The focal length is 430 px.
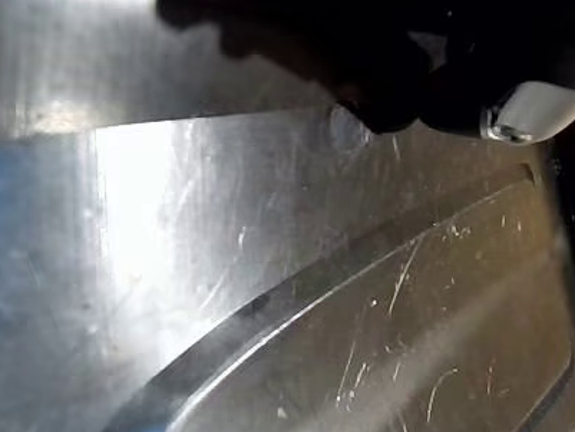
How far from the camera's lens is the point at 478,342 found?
0.429 feet

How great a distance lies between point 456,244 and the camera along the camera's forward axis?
0.125 metres

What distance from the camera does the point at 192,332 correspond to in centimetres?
7.6

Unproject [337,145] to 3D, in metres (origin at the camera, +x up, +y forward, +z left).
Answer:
(0.016, 0.092, -0.011)

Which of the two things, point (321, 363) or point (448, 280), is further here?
point (448, 280)

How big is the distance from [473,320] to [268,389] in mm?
75

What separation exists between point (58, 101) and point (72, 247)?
0.070 feet

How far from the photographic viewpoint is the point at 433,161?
11.4cm

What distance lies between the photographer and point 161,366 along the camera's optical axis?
0.073 meters

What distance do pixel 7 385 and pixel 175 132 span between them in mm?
43

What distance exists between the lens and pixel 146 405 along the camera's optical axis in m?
0.071

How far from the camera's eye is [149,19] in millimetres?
69

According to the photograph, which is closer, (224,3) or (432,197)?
(224,3)

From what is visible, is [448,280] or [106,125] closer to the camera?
[106,125]

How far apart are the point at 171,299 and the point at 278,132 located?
1.42 inches

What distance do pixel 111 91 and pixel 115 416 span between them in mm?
50

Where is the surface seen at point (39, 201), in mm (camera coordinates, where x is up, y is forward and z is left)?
(2, 63, 35)

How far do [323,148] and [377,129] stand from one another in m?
0.016

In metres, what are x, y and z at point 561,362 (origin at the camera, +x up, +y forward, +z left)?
(-0.058, 0.170, -0.109)

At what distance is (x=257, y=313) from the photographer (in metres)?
0.085

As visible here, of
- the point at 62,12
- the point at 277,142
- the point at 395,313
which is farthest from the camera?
the point at 395,313

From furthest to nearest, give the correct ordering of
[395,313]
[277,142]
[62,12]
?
[395,313]
[277,142]
[62,12]

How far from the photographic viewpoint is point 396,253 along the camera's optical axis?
0.108m
